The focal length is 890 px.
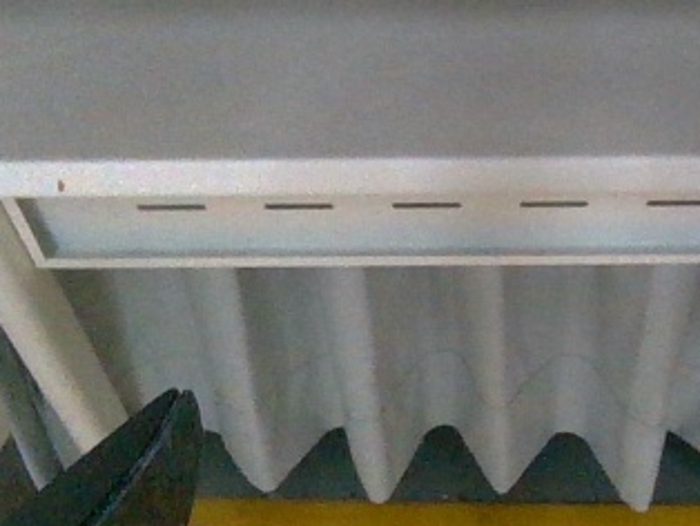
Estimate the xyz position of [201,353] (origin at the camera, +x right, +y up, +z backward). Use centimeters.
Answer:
(-12.8, -7.8, -81.2)

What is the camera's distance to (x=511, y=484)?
2.760 ft

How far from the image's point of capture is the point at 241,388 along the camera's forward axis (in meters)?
0.79

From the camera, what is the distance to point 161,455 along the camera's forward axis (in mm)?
92

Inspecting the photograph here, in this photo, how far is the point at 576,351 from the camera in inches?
30.33

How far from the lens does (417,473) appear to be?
34.23 inches

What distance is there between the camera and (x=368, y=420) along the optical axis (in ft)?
2.65

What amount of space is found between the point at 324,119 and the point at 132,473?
353mm

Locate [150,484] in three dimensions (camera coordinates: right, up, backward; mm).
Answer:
(-19, -21, -90)

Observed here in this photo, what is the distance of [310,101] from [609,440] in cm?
44.5

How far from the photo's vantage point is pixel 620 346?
762 mm

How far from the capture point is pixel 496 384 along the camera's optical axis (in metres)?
0.73

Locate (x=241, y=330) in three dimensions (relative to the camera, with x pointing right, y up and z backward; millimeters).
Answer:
(-88, -56, -767)

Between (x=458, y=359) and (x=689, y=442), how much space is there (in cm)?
21.0

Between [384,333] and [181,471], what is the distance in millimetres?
695

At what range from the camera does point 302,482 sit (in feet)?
2.93
